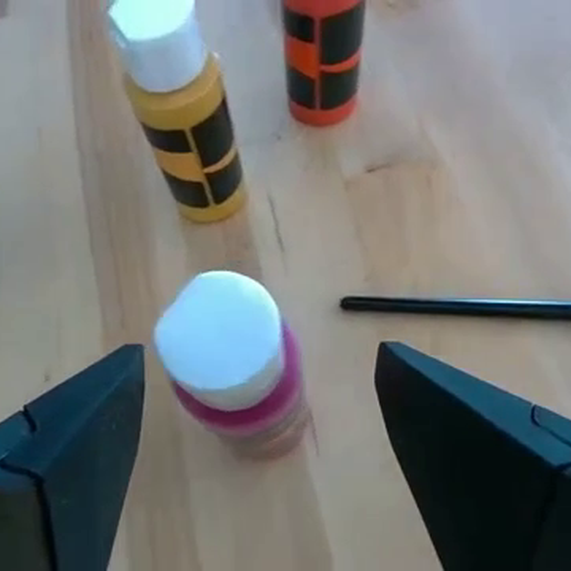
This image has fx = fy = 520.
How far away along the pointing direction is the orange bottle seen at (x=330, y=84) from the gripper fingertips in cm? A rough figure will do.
14 cm
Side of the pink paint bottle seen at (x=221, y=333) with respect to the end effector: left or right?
left
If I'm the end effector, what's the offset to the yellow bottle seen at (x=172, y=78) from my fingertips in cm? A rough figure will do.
left: 3 cm, up: 6 cm, forward: 8 cm
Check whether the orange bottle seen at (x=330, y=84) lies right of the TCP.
yes
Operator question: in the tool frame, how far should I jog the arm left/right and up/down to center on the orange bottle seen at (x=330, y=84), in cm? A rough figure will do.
right: 4 cm, up: 6 cm
